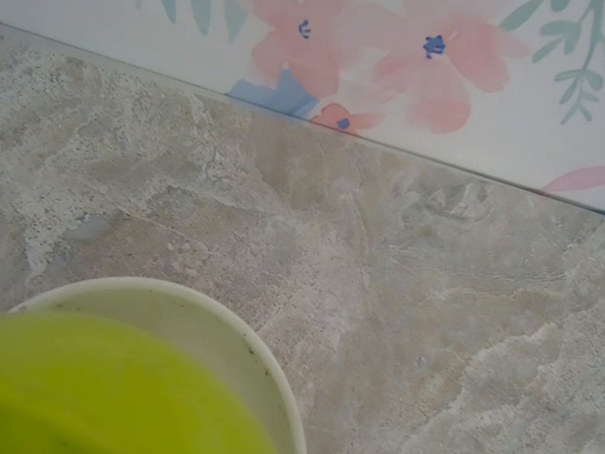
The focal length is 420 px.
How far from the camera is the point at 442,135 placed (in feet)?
0.929

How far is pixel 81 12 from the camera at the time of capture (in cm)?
23.1

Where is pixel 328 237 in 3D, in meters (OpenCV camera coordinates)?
(0.014, 0.007, 0.236)

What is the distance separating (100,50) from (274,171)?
0.114 metres

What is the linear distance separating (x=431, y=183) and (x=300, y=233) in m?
0.097

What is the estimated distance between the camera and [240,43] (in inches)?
9.40

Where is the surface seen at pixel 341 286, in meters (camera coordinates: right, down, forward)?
(0.021, 0.031, 0.227)

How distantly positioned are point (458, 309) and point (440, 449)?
0.074m

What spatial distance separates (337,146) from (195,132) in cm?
8.3

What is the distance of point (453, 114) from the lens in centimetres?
26.8

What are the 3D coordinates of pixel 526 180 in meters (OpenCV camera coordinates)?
(0.158, -0.029, 0.305)

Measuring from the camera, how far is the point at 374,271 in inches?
9.33

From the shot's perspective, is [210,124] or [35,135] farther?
[210,124]

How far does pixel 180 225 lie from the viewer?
0.213 metres

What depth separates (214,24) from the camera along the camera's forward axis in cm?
23.0

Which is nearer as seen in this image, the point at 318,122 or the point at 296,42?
the point at 296,42

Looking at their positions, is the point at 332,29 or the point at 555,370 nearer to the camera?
the point at 332,29

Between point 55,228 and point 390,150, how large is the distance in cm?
20.3

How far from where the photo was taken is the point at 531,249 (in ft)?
0.914

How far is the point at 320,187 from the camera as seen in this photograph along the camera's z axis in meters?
0.246

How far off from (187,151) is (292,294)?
0.091 m
